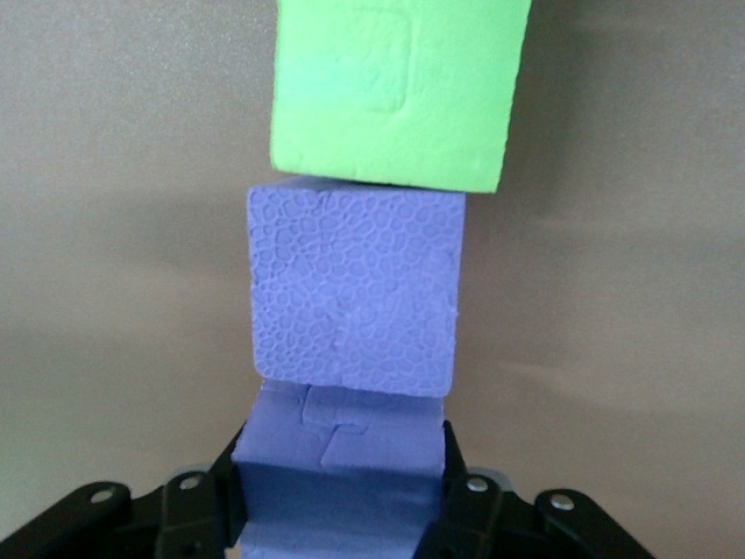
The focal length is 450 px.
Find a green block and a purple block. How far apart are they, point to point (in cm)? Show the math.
Green block: at (394, 90), depth ≈ 10.7 cm
Purple block: at (355, 262), depth ≈ 12.1 cm
Difference in the image plane ≈ 4.1 cm
Depth difference = 12.1 − 10.7 = 1.4 cm
Distance = √(difference in the image plane² + depth difference²) = √(4.1² + 1.4²) = 4.3 cm
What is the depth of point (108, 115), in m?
0.181
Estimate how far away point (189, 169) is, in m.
0.182
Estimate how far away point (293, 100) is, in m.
0.111
